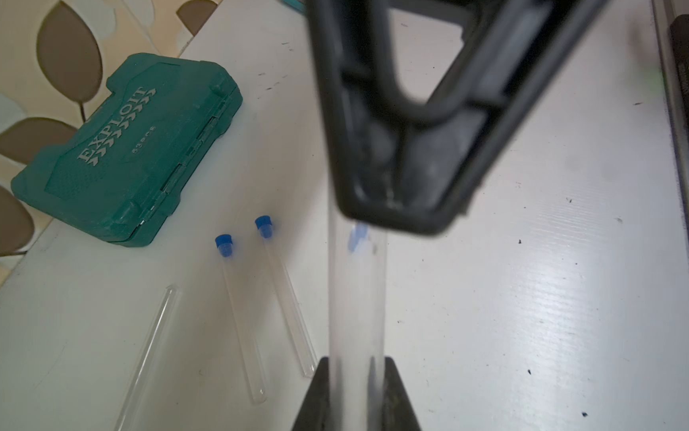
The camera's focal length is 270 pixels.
The bare test tube @ (150, 355) — depth? Answer in a sentence. -> In camera coordinates, the bare test tube @ (150, 355) has a depth of 0.269 m.
what depth is the spot at pixel (235, 225) at
Answer in a sentence. -> Along the camera's viewing axis, the spot at pixel (235, 225) is 0.315 m out.
how much farther is the spot at pixel (190, 118) compared to the spot at pixel (518, 187)
Answer in a sentence. -> With the spot at pixel (518, 187) set to zero depth, the spot at pixel (190, 118) sits at 0.070 m.
For the log: distance between the spot at pixel (235, 225) and the bare test tube @ (150, 355)? Answer in a sentence. -> The spot at pixel (235, 225) and the bare test tube @ (150, 355) are 0.143 m apart.
Camera distance of the spot at pixel (659, 306)? Answer in a sentence. -> Along the camera's viewing axis, the spot at pixel (659, 306) is 0.200 m out.
What depth does the camera see the spot at pixel (479, 391) at? Answer in a sentence. -> From where the picture was taken, the spot at pixel (479, 391) is about 0.201 m away.
